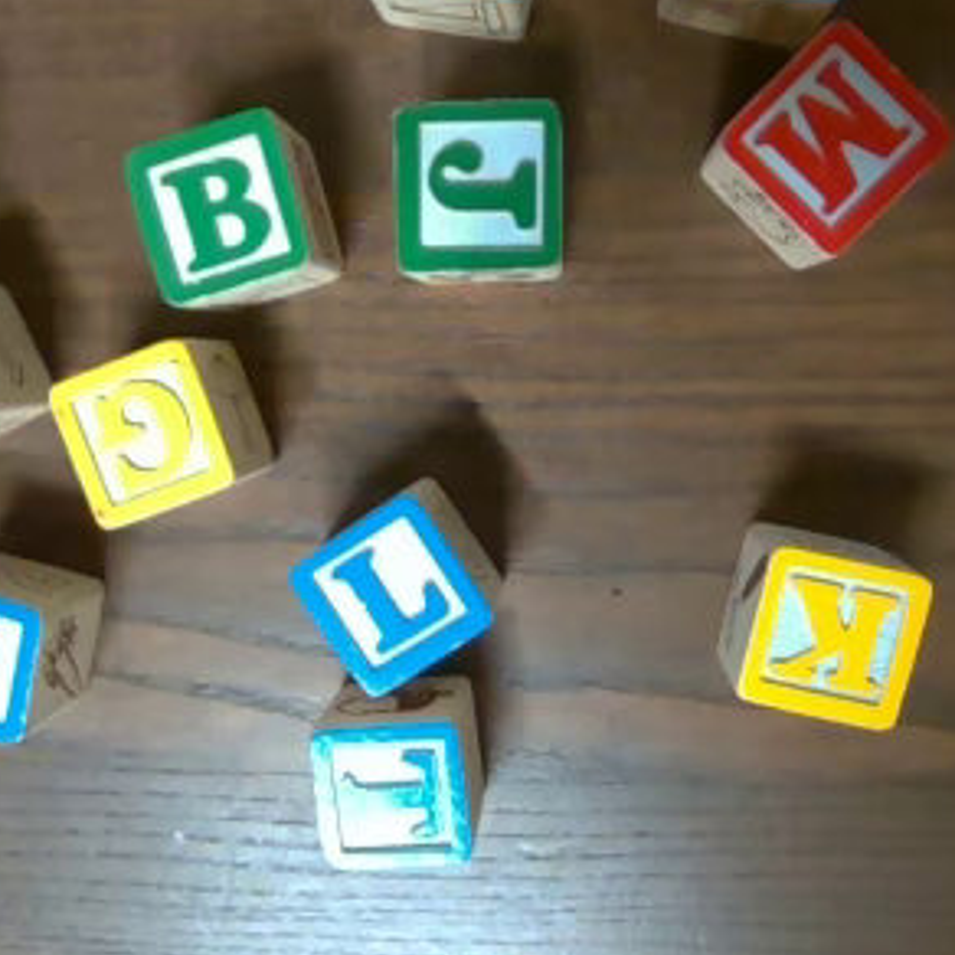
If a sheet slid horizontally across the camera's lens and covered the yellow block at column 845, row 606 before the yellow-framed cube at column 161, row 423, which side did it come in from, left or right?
Right.
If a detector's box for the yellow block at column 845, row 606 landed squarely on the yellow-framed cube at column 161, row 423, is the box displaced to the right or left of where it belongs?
Left.
